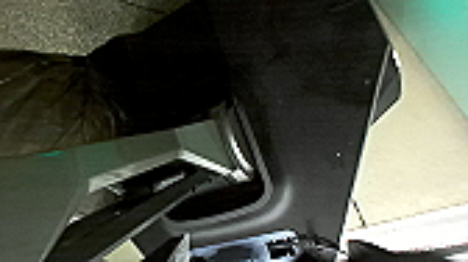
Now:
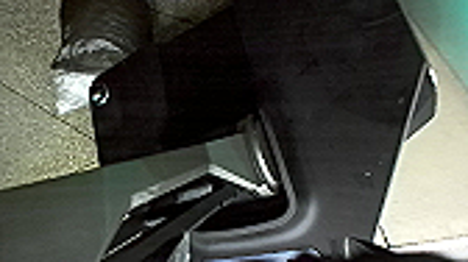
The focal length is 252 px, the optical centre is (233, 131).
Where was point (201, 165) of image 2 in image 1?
[171, 151]
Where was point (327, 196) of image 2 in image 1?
[301, 178]
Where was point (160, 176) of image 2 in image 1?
[126, 160]
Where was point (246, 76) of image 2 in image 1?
[219, 64]
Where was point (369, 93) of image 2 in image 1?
[337, 76]
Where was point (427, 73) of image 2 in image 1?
[391, 56]
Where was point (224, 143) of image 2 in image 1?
[193, 129]
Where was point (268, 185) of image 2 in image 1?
[244, 170]
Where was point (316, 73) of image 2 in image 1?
[286, 59]
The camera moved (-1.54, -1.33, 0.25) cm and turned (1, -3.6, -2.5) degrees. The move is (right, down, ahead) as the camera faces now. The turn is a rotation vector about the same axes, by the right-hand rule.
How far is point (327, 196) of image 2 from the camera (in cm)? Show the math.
Match in image 1: (301, 178)
Lens distortion: small
With the camera's turn undone = (301, 178) rotated by (-1, 3.6, 2.5) degrees = (316, 187)
Disparity in x = 316 - 327 = -11 px
Pixels from centre = 316 - 233 = 83 px
Depth = (focal length · move right - pixels from centre · move ahead) / disparity = (252 · (-1.54) - 83 · 0.25) / (-11) = (-388.08 - 20.75) / (-11) = -408.83 / (-11) = 37.2 cm
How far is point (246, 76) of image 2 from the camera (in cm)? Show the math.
Match in image 1: (219, 64)
Lens distortion: small
With the camera's turn undone = (219, 64) rotated by (-1, 3.6, 2.5) degrees = (238, 69)
Disparity in x = 238 - 246 = -8 px, too small to triangulate
Depth by eye ≈ 44.4 cm
